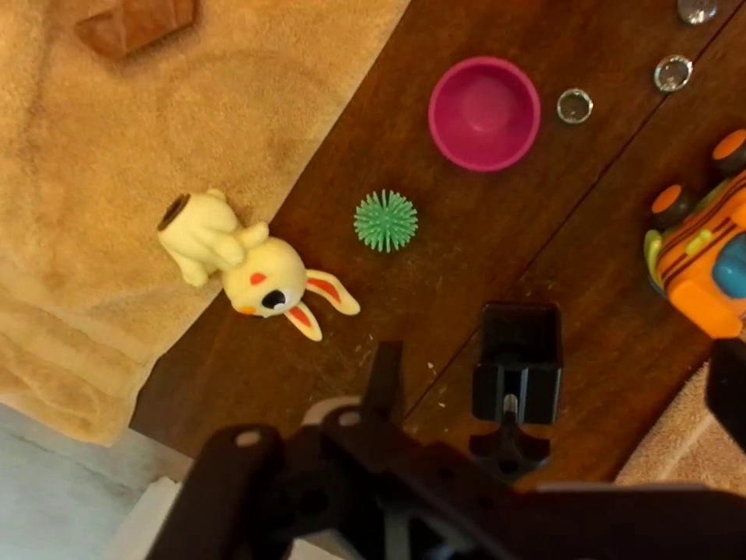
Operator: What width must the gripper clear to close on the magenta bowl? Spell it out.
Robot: six centimetres
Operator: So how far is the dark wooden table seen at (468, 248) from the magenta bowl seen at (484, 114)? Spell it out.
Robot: nine centimetres
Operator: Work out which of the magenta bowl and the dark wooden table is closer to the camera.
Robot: the magenta bowl
